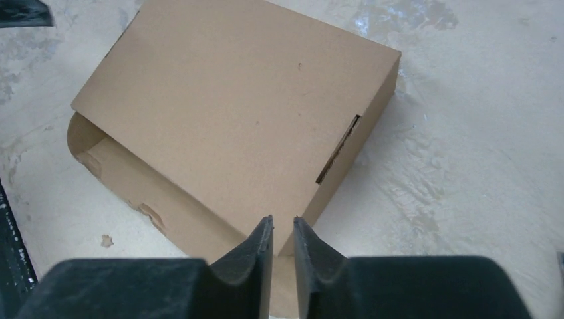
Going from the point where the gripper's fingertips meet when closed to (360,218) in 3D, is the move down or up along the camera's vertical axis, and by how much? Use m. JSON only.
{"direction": "down", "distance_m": 0.023}

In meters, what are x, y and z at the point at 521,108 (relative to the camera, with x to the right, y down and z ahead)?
(0.201, -0.047, 0.246)

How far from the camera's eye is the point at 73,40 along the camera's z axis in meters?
0.404

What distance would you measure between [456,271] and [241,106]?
0.732ft

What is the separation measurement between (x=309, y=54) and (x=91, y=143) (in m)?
0.260

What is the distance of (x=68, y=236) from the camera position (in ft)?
1.084

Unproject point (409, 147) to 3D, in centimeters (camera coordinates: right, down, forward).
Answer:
(11.0, -1.4, 26.1)

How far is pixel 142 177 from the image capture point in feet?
1.021

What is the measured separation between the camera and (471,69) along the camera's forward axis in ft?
0.865

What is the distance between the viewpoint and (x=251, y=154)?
0.748 feet

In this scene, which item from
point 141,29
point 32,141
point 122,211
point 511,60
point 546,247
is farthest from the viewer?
point 32,141

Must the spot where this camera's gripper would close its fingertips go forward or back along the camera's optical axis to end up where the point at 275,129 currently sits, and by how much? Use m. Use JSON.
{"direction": "forward", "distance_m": 0.080}

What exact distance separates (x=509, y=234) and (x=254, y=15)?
282 millimetres

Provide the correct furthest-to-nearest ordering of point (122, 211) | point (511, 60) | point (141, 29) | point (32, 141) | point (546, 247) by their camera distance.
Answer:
1. point (32, 141)
2. point (122, 211)
3. point (141, 29)
4. point (511, 60)
5. point (546, 247)

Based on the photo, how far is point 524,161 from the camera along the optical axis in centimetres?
23.6

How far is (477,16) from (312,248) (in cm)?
30.1

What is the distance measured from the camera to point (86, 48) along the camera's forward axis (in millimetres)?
394

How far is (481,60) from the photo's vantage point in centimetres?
26.4

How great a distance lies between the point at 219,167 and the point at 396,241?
16.2cm

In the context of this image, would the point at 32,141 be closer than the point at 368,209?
No

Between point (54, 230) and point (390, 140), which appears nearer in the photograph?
point (390, 140)

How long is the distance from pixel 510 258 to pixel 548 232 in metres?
0.035

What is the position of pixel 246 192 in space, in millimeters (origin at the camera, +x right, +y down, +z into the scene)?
(-32, 22, 222)

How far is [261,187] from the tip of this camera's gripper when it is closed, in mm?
74

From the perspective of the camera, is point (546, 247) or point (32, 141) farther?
point (32, 141)

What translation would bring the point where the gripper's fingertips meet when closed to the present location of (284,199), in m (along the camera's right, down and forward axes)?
(0.000, 0.000, 0.066)

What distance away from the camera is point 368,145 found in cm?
27.1
